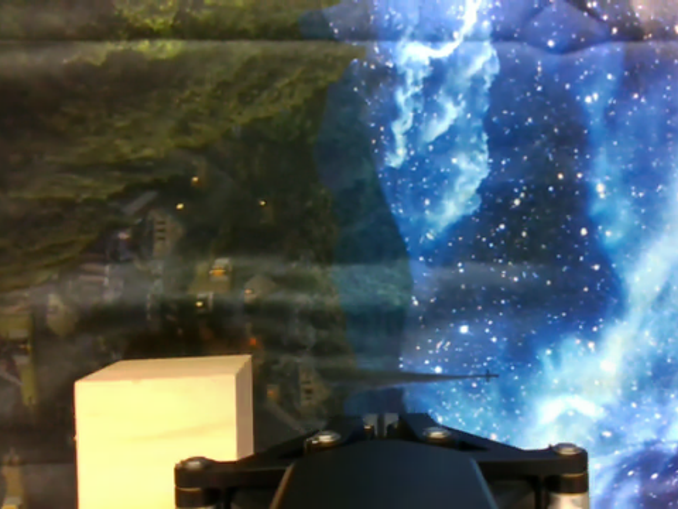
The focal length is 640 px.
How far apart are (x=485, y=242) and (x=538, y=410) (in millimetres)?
86

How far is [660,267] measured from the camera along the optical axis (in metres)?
0.309

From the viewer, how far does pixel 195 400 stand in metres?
0.244

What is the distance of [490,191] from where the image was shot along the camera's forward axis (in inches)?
12.03

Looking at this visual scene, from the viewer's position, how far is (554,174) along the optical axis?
306 millimetres

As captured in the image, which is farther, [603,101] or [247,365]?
[603,101]

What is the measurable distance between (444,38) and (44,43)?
0.183 meters

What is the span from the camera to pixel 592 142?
309 mm

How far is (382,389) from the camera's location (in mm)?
301

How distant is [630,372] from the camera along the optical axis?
0.306 m

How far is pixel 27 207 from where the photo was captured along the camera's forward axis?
0.978 feet

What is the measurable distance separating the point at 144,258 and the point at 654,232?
24.6cm

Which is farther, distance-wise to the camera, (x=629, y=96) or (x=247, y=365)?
(x=629, y=96)

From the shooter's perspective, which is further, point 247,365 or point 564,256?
point 564,256

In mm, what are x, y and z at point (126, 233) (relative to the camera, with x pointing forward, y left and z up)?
(298, 96, 9)

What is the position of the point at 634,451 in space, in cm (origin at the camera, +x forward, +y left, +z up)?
(30.4, -14.5, -9.7)

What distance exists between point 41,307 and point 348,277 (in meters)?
0.137

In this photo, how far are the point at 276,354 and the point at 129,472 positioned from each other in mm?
82

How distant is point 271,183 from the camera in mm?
302

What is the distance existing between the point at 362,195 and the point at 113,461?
15.3 cm

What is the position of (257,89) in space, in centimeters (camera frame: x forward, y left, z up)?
(30.3, 3.8, 7.7)
